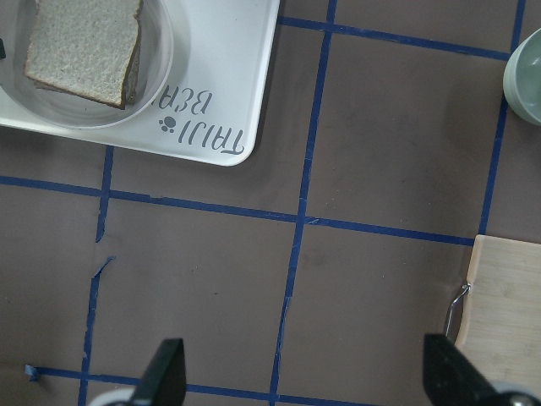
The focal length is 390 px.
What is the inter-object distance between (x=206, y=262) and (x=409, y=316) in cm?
27.2

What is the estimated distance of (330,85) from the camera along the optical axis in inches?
19.01

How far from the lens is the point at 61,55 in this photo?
434 mm

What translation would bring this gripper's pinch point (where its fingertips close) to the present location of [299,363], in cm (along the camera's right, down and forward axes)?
(2.4, 15.1, 35.2)

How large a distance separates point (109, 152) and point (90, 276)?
0.155 metres

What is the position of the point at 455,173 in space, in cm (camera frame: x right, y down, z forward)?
(23.2, -3.7, 49.8)

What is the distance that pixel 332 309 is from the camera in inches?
19.98

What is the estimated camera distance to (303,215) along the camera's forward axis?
49.6 cm

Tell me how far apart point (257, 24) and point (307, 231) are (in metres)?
0.259

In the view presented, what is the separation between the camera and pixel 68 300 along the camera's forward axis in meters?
0.488

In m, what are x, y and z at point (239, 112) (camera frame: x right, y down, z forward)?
(-0.040, -0.110, 0.481)

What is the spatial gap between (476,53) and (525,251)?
10.10 inches

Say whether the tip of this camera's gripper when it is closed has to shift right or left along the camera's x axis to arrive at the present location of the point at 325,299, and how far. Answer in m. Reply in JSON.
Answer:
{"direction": "right", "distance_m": 0.056}

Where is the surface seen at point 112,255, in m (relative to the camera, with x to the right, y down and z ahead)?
(-0.198, 0.064, 0.486)

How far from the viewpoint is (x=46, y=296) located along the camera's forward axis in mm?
487

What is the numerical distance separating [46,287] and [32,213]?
93 mm

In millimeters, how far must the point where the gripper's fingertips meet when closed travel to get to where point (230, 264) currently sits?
343

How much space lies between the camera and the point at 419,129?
0.492 metres

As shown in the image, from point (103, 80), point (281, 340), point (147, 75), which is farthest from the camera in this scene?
point (281, 340)

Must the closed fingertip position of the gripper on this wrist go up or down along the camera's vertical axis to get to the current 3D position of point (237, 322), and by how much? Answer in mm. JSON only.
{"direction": "down", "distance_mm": 96}

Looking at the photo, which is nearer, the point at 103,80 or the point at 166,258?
the point at 103,80

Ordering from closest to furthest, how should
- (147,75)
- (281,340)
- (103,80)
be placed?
1. (103,80)
2. (147,75)
3. (281,340)

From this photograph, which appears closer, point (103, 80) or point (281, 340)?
point (103, 80)

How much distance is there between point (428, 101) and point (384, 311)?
0.893ft

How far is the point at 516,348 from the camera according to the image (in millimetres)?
504

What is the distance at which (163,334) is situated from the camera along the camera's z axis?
49.9 centimetres
